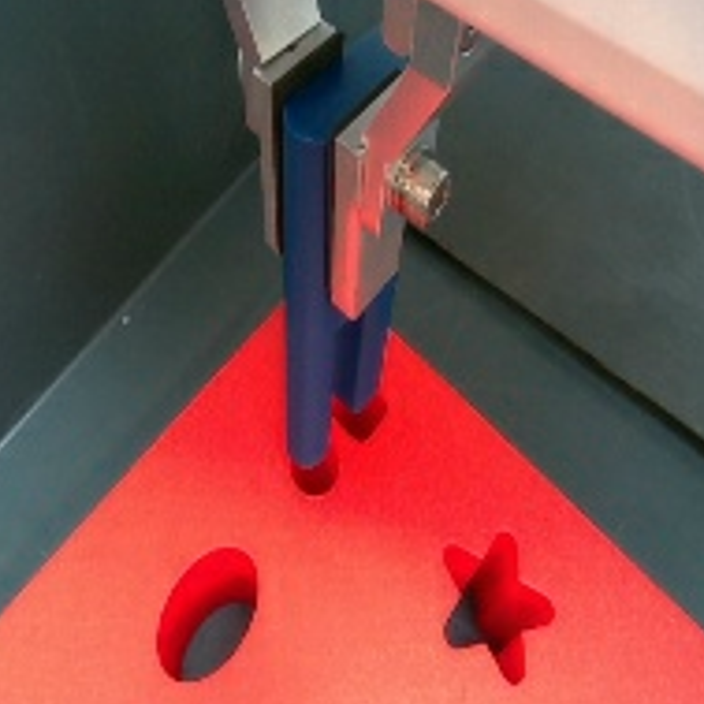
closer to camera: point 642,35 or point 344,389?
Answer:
It looks like point 642,35 is nearer.
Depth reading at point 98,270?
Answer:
Looks like 27.0 cm.
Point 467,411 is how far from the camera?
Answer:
Around 22.7 cm.
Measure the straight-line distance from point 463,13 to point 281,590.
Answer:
They're about 14.9 cm apart.
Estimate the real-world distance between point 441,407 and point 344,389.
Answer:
approx 4.9 cm
